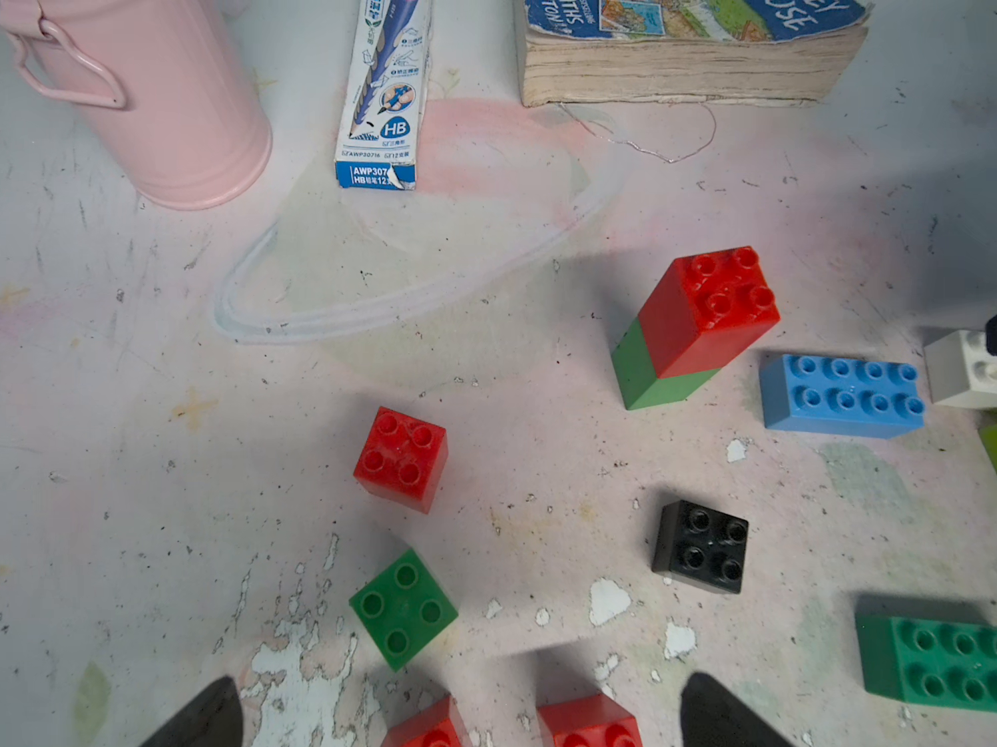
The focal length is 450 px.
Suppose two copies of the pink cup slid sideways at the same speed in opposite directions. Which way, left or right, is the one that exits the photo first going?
Left.
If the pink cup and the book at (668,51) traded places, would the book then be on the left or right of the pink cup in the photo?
Left.
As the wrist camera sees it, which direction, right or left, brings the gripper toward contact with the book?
Right.
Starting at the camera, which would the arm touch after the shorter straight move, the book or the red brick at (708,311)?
The red brick.
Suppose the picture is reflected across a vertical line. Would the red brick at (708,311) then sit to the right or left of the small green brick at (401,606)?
Left.
